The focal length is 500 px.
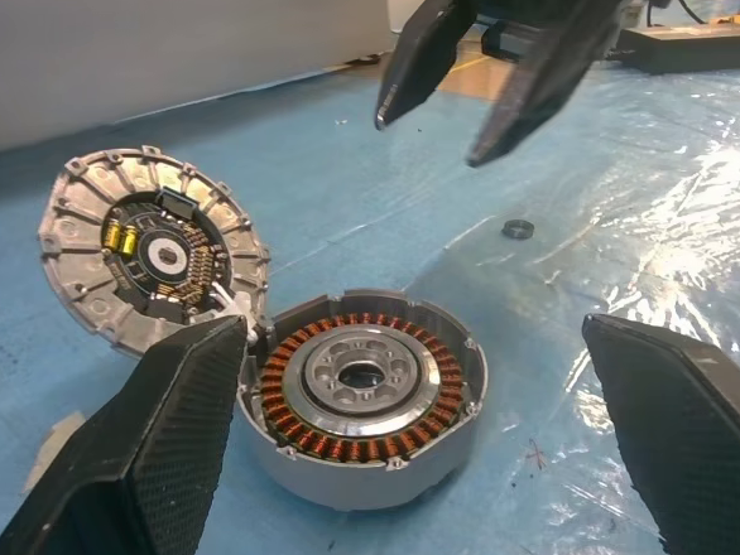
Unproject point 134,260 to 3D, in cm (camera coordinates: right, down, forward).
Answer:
(-8.8, -0.6, 18.6)

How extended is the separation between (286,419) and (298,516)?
34 millimetres

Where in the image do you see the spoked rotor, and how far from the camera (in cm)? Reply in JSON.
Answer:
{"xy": [365, 380], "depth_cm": 20.0}

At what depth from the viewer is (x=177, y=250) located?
202mm

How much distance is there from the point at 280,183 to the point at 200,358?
0.357 m

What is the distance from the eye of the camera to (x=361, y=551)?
165mm

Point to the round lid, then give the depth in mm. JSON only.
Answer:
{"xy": [154, 249], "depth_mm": 194}

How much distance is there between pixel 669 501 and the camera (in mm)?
78

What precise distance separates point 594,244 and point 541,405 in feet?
0.522

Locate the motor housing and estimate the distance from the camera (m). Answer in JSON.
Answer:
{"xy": [370, 453], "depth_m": 0.169}

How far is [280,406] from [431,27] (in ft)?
0.526

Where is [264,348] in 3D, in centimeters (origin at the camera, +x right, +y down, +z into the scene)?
(-4.4, 3.0, 21.0)

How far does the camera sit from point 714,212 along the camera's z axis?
369 millimetres

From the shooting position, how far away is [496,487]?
0.185 metres

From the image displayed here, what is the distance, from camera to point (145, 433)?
0.210 ft

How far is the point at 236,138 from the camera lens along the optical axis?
0.528 m

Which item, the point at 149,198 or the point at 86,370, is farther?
the point at 86,370

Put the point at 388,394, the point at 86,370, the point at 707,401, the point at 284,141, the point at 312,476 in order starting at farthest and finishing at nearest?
the point at 284,141, the point at 86,370, the point at 388,394, the point at 312,476, the point at 707,401

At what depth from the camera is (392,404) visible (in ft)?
0.598

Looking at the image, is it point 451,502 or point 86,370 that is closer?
point 451,502
